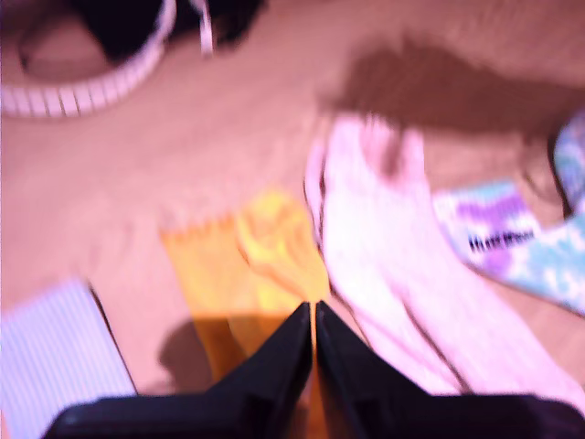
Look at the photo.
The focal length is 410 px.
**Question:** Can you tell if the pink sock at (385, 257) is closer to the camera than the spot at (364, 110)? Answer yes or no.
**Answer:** yes

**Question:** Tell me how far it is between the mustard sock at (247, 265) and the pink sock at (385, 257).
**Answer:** roughly 10.0 centimeters

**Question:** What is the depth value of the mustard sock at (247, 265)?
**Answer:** roughly 28.3 centimeters

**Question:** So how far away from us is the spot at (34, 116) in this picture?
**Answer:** roughly 36.3 centimeters

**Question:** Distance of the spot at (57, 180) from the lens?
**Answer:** roughly 33.0 centimeters

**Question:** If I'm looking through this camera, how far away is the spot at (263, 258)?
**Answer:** roughly 26.9 centimeters

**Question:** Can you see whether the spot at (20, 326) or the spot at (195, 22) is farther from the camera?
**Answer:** the spot at (195, 22)

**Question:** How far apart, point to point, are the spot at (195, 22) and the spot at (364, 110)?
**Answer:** roughly 20.0 centimeters

